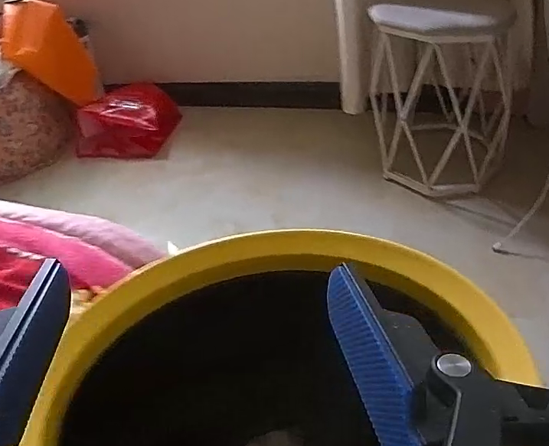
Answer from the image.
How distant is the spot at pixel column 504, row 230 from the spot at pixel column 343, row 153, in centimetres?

About 51.9 centimetres.

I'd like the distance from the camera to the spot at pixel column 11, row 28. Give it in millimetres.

1242 millimetres, roughly.

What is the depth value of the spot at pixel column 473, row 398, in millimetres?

It's 73 millimetres away.

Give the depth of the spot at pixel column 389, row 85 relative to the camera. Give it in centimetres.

The camera is 109.6 centimetres from the spot at pixel column 389, row 85.

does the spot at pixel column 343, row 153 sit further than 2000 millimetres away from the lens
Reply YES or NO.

NO

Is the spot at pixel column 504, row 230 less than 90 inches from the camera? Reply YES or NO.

YES

